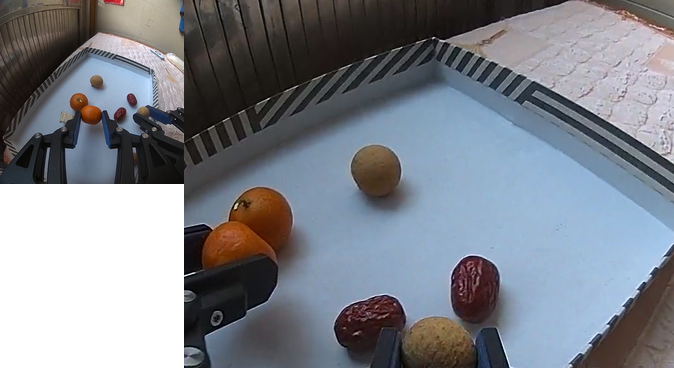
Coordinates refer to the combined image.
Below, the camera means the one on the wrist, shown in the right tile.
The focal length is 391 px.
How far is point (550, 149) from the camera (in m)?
0.235
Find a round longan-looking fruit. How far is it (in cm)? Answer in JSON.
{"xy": [376, 170], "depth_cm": 19.5}
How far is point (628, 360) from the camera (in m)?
0.147
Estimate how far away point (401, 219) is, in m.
0.200
